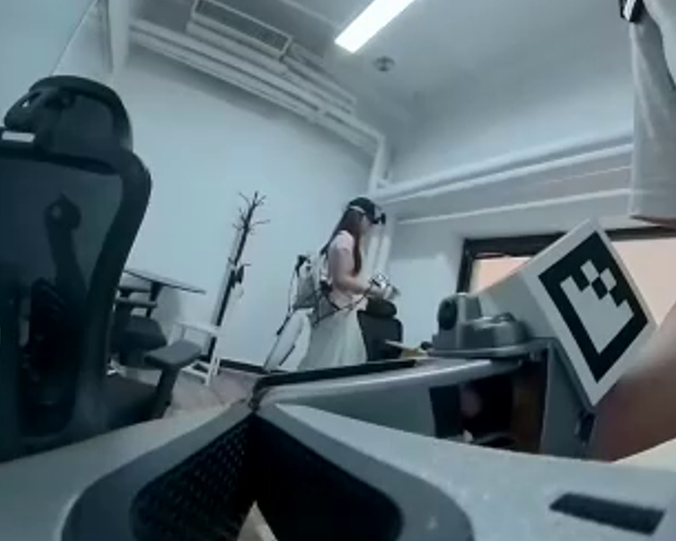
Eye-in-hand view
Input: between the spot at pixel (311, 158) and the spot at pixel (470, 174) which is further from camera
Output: The spot at pixel (311, 158) is the more distant one.
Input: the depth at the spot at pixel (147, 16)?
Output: 2.3 meters from the camera.
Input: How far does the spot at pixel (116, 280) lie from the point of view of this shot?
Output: Somewhere near 0.5 meters.
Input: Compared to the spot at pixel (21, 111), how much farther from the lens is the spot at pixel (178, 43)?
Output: 2.1 meters.
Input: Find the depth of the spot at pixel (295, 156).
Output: The camera is 3.7 meters from the spot at pixel (295, 156).
